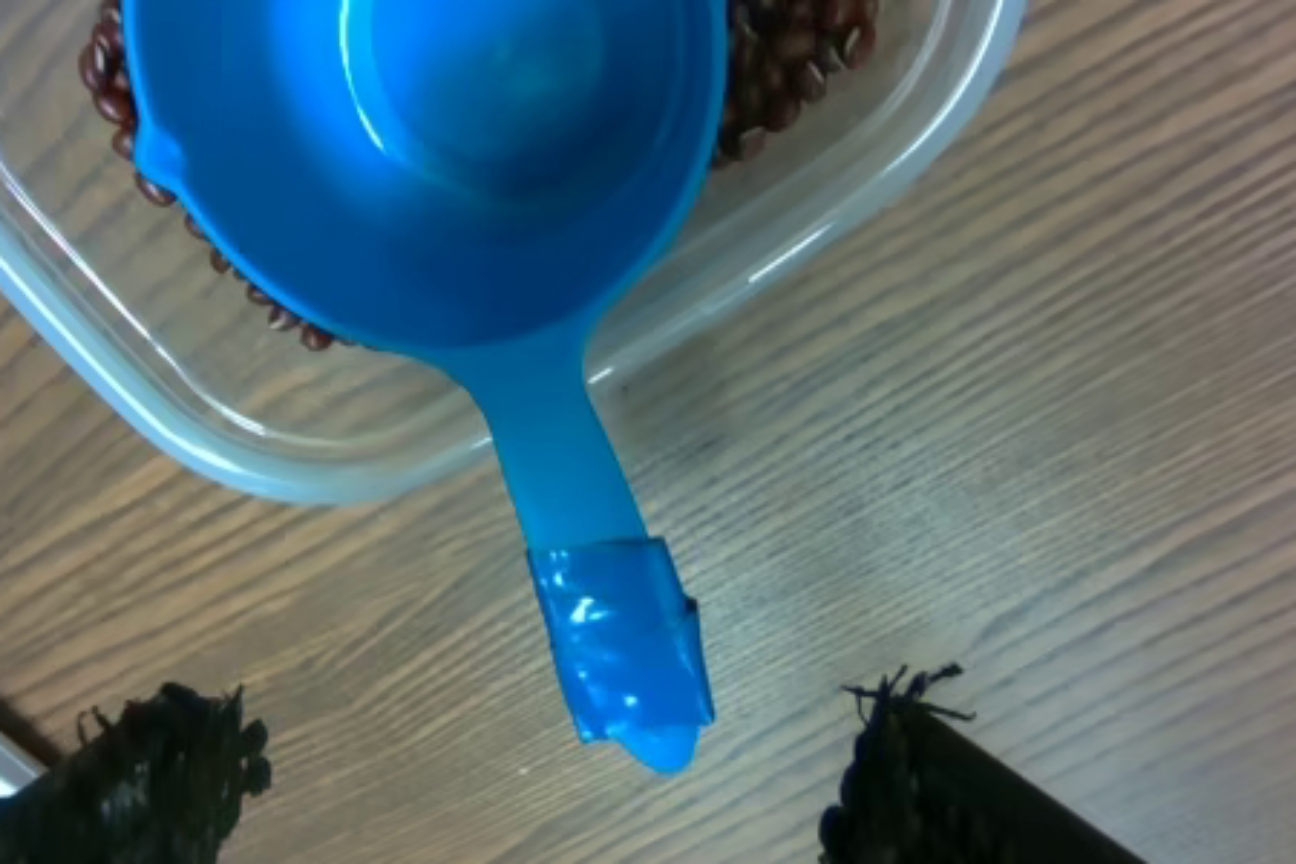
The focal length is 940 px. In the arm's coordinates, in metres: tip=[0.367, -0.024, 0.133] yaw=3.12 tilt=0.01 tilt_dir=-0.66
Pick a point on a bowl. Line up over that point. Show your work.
Bowl: at (321, 456)
Spot straight below the gripper: (557, 467)
Offset right in the image ≈ -0.041 m
Offset up in the image ≈ -0.005 m
Image right, in the arm's axes = (cos(yaw), sin(yaw)) = (cos(3.12), sin(3.12)) = (-1.000, 0.022)
Image up, in the arm's axes = (-sin(yaw), cos(yaw)) = (-0.022, -1.000)
Move = offset right × image right + offset up × image up = -0.041 × (-1.000, 0.022) + (-0.005) × (-0.022, -1.000) = (0.041, 0.004) m
Target = tip + move = (0.367, -0.024) + (0.041, 0.004) = (0.408, -0.020) m
Distance to move = √(0.041² + 0.004²) = 0.041 m
Lined up before moving (within 0.02 m)? 0.041 ≥ 0.02, so no
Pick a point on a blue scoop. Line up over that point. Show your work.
Blue scoop: at (430, 53)
Spot straight below the gripper: (557, 467)
Offset right in the image ≈ -0.022 m
Offset up in the image ≈ 0.060 m
Image right, in the arm's axes = (cos(yaw), sin(yaw)) = (cos(3.12), sin(3.12)) = (-1.000, 0.022)
Image up, in the arm's axes = (-sin(yaw), cos(yaw)) = (-0.022, -1.000)
Move = offset right × image right + offset up × image up = -0.022 × (-1.000, 0.022) + 0.060 × (-0.022, -1.000) = (0.021, -0.060) m
Target = tip + move = (0.367, -0.024) + (0.021, -0.060) = (0.388, -0.084) m
Distance to move = √(0.021² + (-0.060)²) = 0.064 m
Lined up before moving (within 0.02 m)? 0.064 ≥ 0.02, so no
